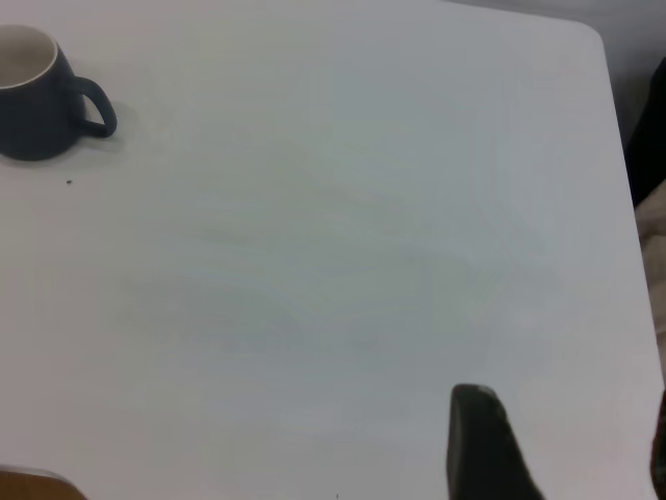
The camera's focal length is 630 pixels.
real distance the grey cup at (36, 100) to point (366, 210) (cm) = 28.5
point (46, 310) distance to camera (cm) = 49.5
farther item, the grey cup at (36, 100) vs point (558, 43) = point (558, 43)
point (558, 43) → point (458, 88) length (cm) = 14.7
